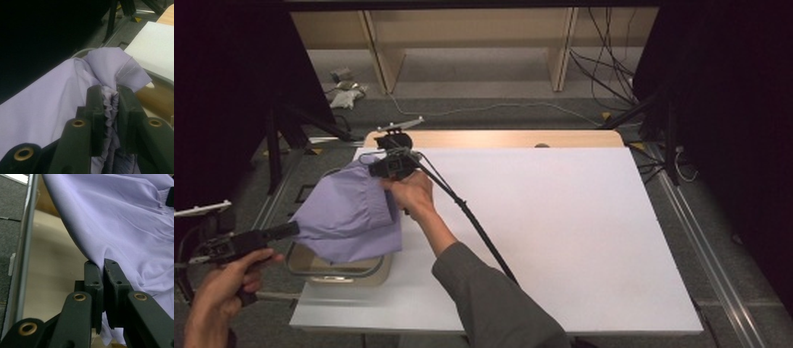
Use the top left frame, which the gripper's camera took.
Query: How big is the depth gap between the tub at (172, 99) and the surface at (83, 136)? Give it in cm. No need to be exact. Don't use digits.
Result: Thirteen centimetres
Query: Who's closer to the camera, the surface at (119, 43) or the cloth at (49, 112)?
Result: The cloth at (49, 112)
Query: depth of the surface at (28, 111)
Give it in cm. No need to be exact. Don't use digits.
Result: Seventeen centimetres
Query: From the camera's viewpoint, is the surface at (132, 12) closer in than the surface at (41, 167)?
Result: Nope
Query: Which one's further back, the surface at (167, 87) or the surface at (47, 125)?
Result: The surface at (167, 87)
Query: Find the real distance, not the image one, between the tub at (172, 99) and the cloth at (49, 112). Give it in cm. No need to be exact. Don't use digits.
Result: Fifteen centimetres
